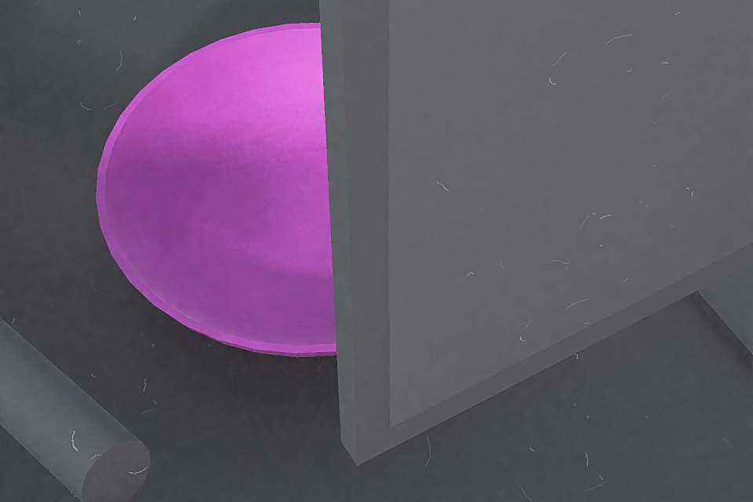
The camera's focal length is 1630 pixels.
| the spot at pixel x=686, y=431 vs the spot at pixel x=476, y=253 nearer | The spot at pixel x=476, y=253. |
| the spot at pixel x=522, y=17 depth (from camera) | 30.3 centimeters. |
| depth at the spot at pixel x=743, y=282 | 59.0 centimeters. |
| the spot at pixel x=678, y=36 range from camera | 33.5 centimeters. |
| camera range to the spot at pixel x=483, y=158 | 33.0 centimeters. |
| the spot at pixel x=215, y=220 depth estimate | 61.6 centimeters. |
